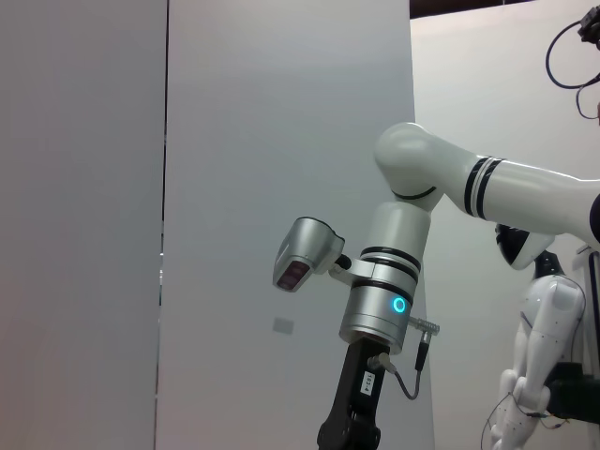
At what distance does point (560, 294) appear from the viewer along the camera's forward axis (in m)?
1.767

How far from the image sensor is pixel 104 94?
79.7 cm

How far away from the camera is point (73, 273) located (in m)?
0.711

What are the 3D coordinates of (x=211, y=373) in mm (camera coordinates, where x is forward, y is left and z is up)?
(853, 122, -217)

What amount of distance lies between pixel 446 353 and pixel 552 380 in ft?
2.415

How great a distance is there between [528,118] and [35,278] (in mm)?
2615

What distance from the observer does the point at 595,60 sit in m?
2.736

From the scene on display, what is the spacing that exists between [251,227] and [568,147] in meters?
2.289

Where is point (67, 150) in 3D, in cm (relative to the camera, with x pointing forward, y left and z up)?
(71.4, 28.0, 9.6)

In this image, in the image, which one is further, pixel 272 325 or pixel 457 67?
pixel 457 67

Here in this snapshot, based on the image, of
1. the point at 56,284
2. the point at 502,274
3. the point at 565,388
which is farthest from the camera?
the point at 502,274

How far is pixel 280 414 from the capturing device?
81.6 cm

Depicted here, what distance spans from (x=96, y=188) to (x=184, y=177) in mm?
180

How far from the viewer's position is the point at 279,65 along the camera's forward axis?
0.914 m

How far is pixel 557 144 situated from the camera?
2707 millimetres

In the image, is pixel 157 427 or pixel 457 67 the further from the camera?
pixel 457 67

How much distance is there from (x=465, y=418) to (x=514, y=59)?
173.7cm

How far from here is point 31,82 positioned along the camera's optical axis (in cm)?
66.1

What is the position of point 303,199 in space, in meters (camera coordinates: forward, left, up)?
(0.865, -0.015, 0.043)

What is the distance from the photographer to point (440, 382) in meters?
2.486

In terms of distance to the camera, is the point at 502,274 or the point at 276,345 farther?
the point at 502,274

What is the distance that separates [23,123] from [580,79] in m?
2.739

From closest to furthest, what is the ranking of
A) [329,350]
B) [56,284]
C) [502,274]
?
[56,284] < [329,350] < [502,274]
